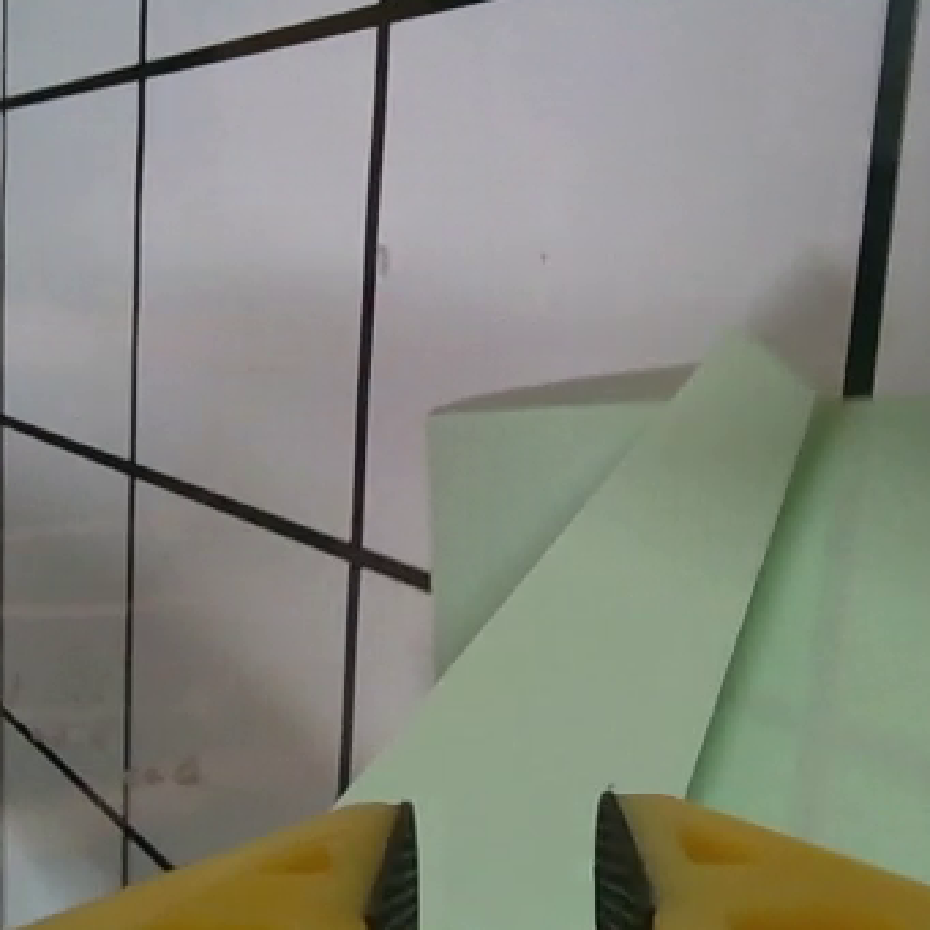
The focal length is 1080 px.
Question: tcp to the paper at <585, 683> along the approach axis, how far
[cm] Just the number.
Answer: 5.6

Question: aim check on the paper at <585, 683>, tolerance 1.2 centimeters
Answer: No

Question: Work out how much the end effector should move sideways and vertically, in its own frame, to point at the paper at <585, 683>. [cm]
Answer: right 1.2 and down 2.6

